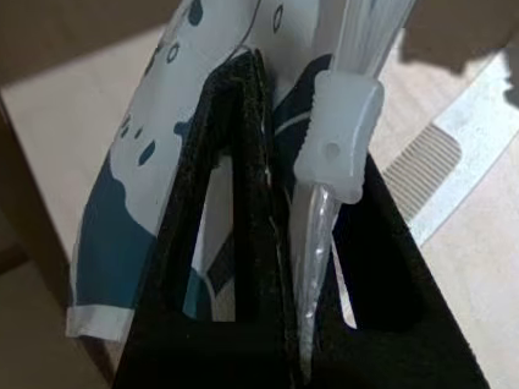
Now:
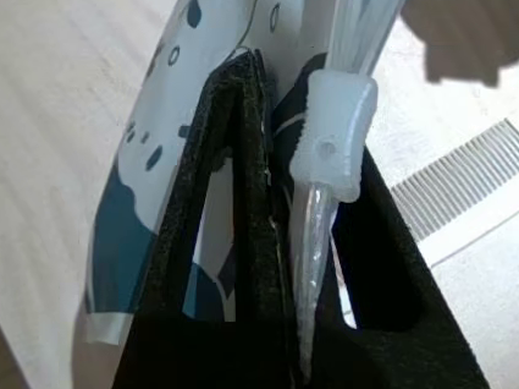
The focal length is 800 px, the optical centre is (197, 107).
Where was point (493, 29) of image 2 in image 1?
out of view
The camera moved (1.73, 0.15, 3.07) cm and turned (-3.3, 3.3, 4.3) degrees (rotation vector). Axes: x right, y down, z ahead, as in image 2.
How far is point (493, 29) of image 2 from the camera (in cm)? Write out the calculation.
Match in image 1: out of view, so can't triangulate
Depth by eye ≈ 28.0 cm
